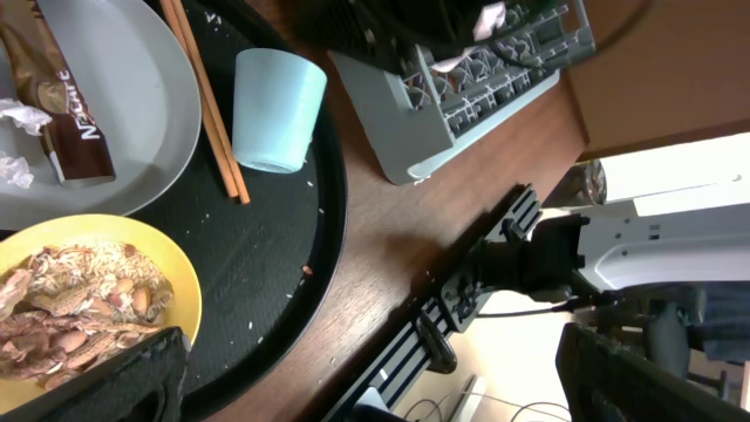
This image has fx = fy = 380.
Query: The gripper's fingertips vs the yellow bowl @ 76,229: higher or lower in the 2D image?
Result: Lower.
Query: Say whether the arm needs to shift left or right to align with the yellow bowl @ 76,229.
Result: Left.
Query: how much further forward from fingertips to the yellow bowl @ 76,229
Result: 13.0 cm.
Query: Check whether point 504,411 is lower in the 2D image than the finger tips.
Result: Yes.
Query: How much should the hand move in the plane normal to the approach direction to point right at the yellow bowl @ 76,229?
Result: 18.1 cm left; 3.8 cm down.
